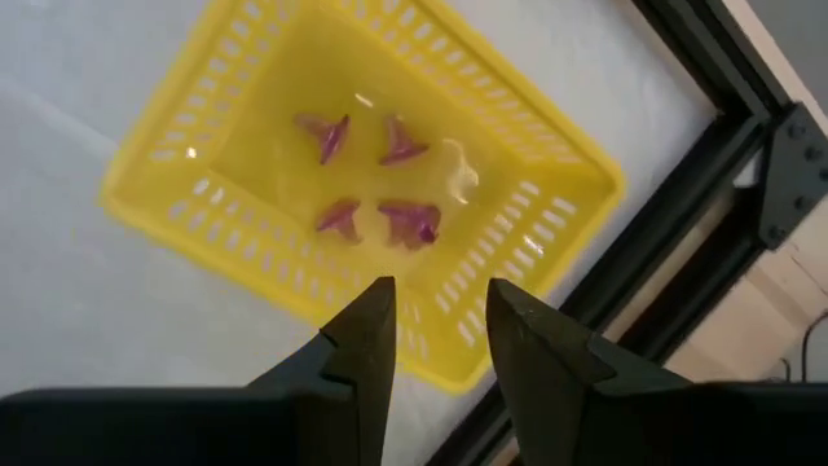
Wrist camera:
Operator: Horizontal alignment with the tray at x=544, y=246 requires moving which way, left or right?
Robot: Right.
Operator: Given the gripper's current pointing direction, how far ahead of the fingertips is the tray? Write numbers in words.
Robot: Seven centimetres.
